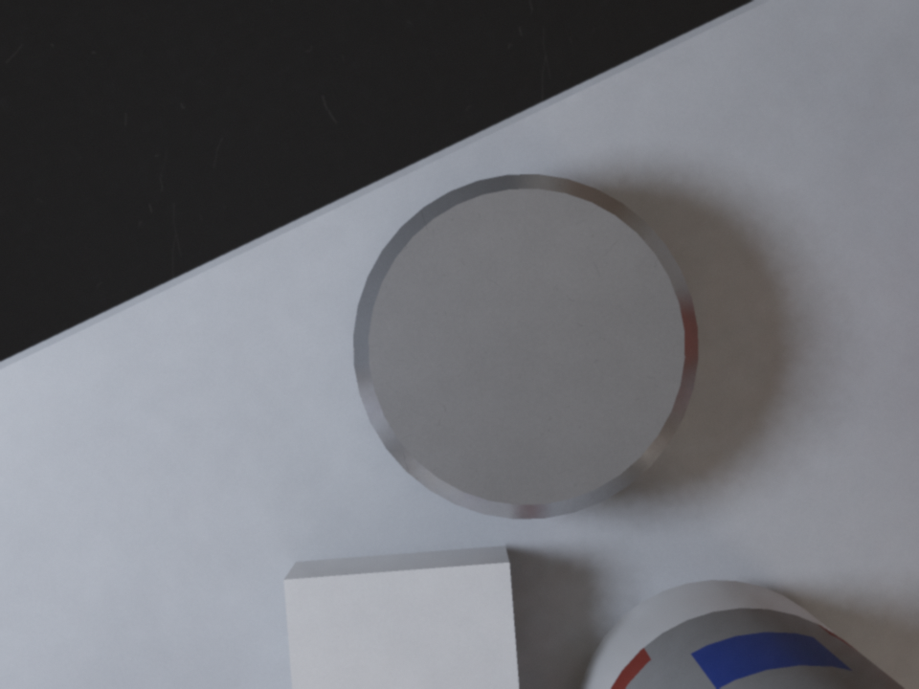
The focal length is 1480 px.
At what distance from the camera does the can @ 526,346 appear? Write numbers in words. thirty-six centimetres
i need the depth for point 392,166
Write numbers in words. one hundred thirty-one centimetres
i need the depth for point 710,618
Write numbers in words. thirty-five centimetres
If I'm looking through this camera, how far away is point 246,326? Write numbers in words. thirty-nine centimetres
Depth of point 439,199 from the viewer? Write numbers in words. thirty-six centimetres
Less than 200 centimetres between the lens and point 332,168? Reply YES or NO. YES
